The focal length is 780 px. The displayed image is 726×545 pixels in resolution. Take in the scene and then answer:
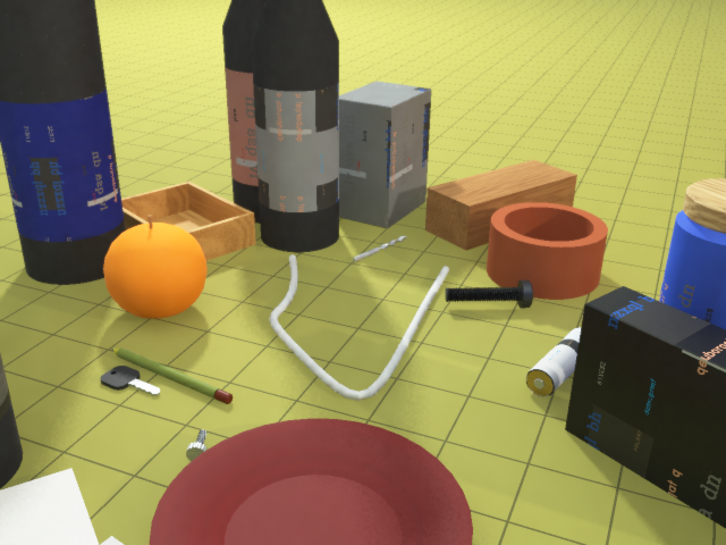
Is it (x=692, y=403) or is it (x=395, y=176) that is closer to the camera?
(x=692, y=403)

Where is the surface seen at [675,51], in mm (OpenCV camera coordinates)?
(656, -463, 1644)

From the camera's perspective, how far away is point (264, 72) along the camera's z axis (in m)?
0.663

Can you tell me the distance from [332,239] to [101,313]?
0.741ft

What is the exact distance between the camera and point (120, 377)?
0.536 metres

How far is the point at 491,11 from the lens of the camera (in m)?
2.123

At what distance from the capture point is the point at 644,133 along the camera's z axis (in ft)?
3.594

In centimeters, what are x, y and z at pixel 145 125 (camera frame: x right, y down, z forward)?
(-30.5, -20.6, 109.9)

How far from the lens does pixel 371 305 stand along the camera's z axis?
2.094 feet

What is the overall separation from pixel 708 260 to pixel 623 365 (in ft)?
0.260

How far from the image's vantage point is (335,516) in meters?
0.421

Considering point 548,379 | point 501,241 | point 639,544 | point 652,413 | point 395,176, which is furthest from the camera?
point 395,176

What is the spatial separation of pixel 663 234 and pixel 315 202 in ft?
1.142

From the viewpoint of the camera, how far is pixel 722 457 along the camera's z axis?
41.0cm

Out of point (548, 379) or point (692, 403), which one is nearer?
point (692, 403)

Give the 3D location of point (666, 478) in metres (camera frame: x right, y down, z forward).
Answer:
(0.172, 0.116, 0.442)

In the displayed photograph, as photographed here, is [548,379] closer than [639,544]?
No

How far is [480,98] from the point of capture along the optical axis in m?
1.264

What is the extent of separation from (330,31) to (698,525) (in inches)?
18.37

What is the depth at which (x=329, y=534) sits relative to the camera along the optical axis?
16.09 inches

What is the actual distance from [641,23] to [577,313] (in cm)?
159.5

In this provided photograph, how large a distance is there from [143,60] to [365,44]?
46.7cm

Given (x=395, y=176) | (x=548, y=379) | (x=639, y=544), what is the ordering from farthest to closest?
(x=395, y=176) > (x=548, y=379) > (x=639, y=544)
